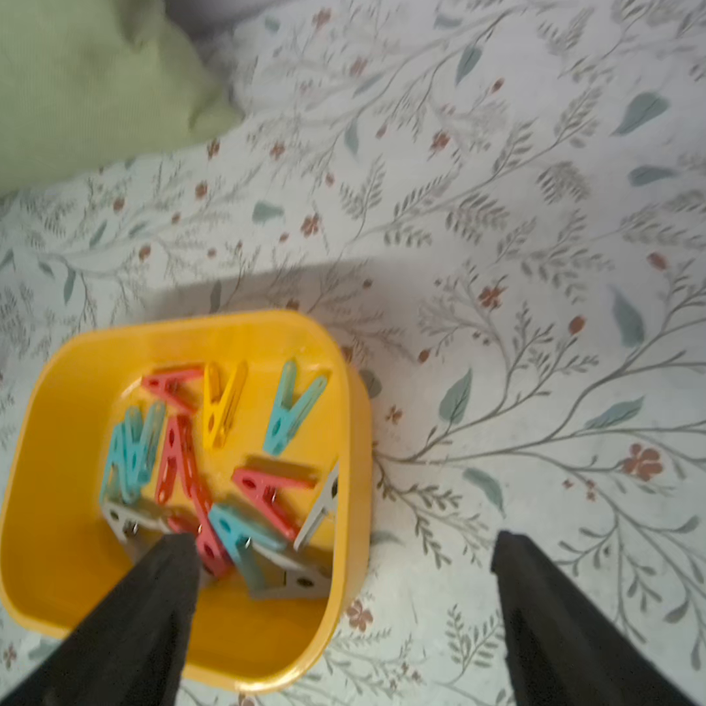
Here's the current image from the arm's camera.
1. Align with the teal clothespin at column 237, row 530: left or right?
left
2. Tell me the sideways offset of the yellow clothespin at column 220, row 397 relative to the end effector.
left by 92 millimeters
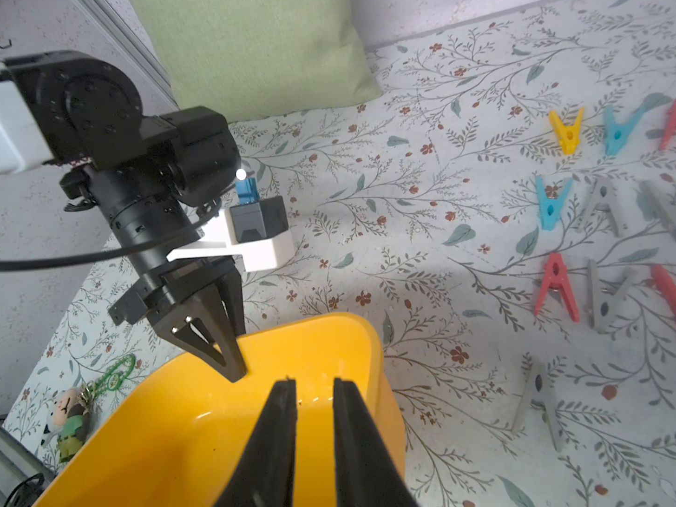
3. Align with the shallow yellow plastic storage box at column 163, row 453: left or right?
left
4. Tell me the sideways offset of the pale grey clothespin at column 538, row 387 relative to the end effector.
right by 176 millimeters
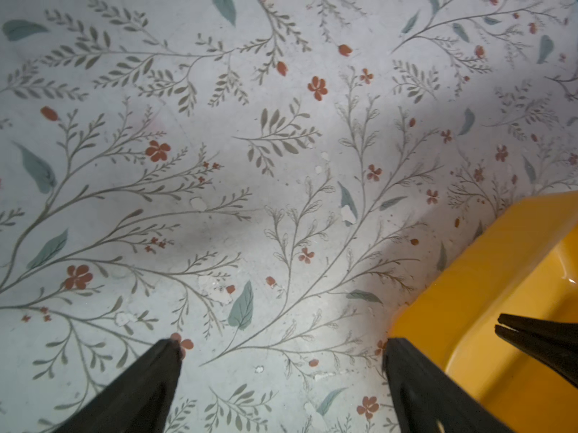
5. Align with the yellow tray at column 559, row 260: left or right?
right
